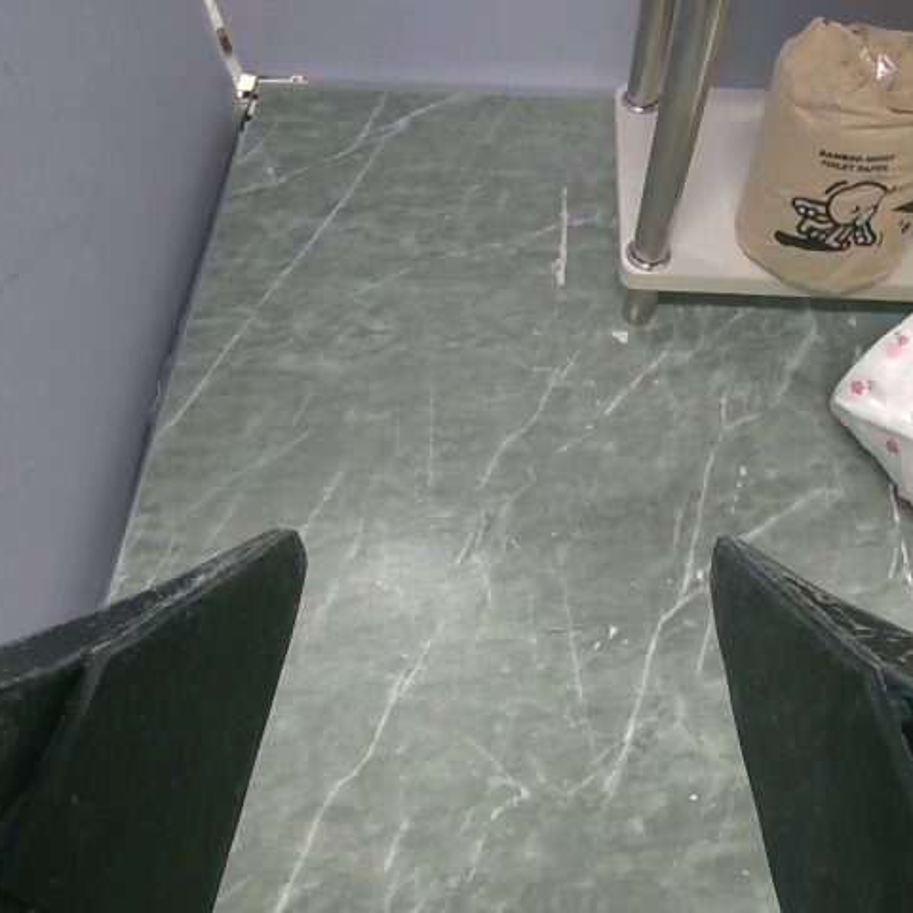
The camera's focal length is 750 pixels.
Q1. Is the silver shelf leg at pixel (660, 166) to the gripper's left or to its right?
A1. right

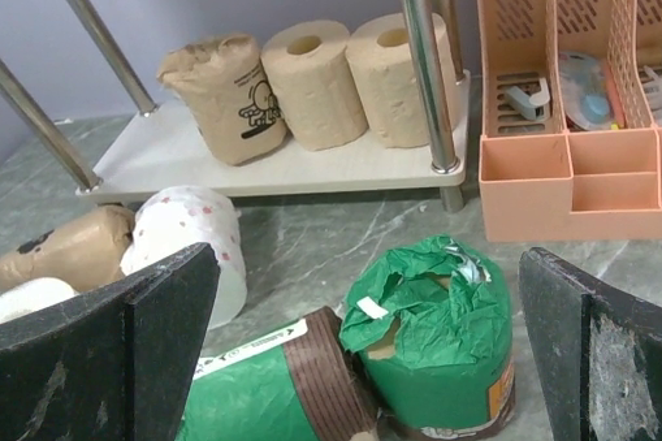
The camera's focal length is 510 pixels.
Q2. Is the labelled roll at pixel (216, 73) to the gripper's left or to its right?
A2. left

